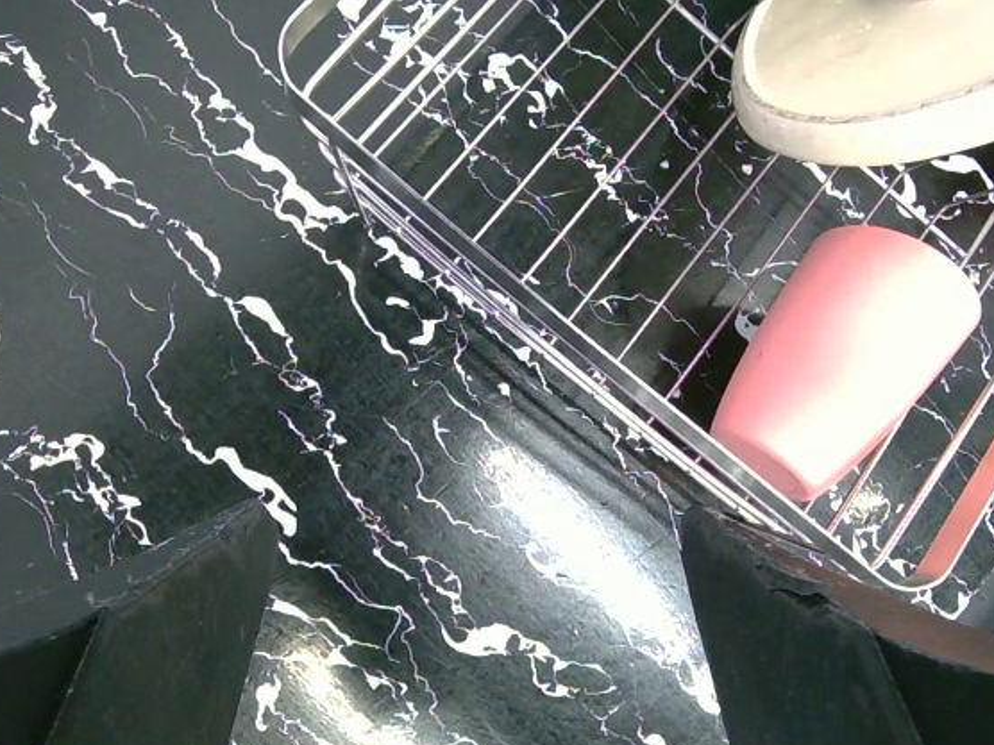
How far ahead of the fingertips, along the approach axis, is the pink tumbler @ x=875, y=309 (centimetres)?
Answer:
13.9 centimetres
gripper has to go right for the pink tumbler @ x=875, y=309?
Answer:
yes
